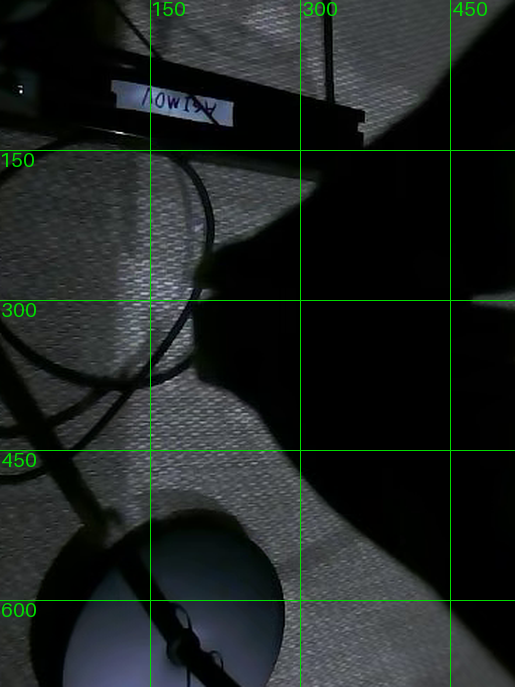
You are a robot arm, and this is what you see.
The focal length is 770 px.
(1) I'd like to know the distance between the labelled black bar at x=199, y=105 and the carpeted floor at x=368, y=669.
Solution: About 735mm
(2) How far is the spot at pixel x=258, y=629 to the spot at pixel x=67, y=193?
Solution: About 516mm
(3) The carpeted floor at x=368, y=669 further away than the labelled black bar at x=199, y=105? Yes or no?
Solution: Yes
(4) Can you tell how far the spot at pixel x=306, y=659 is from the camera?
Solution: About 947mm
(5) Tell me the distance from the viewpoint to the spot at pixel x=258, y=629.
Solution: About 865mm
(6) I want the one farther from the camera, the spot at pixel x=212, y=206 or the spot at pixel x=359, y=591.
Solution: The spot at pixel x=359, y=591
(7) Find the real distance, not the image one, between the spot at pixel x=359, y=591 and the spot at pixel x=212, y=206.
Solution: About 521mm
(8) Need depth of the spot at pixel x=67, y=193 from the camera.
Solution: About 744mm
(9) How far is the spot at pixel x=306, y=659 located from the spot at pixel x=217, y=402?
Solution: About 352mm
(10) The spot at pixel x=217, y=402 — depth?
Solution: About 851mm
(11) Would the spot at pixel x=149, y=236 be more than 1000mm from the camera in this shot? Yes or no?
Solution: No
